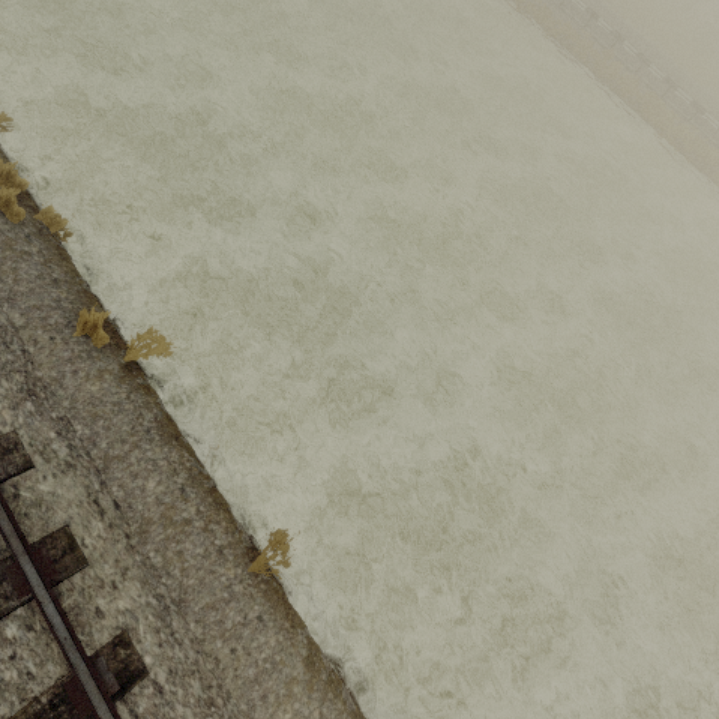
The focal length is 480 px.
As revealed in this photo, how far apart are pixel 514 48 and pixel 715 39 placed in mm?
24776

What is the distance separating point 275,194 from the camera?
11941 millimetres

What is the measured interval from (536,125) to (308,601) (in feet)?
62.7

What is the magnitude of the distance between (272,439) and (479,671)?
5.23 meters

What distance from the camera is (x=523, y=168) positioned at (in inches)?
657

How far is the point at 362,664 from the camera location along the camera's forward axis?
25.2 feet

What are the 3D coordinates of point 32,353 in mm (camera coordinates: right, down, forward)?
(-4627, -117, 7164)

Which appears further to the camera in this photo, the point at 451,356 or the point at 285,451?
the point at 451,356

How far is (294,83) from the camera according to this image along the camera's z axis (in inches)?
572

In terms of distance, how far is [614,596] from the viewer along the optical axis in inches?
383

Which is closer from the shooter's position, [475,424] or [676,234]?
[475,424]

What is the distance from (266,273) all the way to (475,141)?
33.9 feet

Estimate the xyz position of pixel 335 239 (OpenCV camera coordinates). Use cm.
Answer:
(-58, -304, 1192)

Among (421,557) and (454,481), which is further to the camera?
(454,481)

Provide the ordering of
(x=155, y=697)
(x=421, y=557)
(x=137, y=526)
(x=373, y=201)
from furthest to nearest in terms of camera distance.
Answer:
(x=373, y=201) > (x=421, y=557) > (x=137, y=526) > (x=155, y=697)

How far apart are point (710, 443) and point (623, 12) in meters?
33.6

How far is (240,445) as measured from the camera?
872 cm

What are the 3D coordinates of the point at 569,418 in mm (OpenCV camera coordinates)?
(5227, 1422, 11706)

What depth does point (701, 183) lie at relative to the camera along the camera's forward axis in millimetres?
21730

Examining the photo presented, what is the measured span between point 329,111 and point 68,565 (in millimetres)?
13347

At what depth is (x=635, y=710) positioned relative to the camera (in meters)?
8.74

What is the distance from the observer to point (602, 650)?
9094mm

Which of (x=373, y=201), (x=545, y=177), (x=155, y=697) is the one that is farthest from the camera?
(x=545, y=177)
